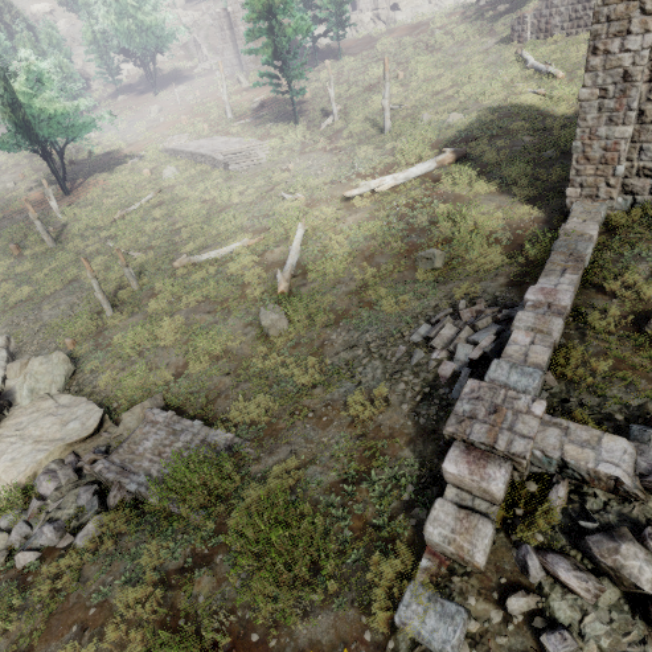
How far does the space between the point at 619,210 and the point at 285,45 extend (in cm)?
2592

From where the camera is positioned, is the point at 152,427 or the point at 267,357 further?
the point at 267,357

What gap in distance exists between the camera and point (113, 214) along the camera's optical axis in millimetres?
28303

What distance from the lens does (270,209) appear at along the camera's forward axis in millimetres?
20745

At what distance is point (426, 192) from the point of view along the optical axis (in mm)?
16925

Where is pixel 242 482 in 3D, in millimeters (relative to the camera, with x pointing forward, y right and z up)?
(8464, -1668, -3155)

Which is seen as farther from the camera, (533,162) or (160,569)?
(533,162)

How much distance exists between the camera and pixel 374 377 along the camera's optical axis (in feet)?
32.2

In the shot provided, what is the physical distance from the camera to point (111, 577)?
764 cm

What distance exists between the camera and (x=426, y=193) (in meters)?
17.0

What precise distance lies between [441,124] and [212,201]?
13.5 meters

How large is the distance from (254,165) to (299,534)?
2641 cm

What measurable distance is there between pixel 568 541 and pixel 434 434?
9.22ft

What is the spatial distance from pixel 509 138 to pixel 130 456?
18775 millimetres

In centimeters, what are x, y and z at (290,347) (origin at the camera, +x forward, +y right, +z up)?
(1237, -103, -64)

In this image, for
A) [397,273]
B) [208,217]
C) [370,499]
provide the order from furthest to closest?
[208,217]
[397,273]
[370,499]

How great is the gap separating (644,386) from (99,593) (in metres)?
10.2

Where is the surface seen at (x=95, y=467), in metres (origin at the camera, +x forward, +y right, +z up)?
(9.56, -5.17, -3.20)

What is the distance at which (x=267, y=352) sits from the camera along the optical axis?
12283 millimetres

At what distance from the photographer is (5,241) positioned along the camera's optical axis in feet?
96.3

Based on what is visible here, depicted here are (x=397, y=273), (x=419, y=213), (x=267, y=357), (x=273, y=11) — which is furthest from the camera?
(x=273, y=11)

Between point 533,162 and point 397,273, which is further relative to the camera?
point 533,162

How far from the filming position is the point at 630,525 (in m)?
5.42
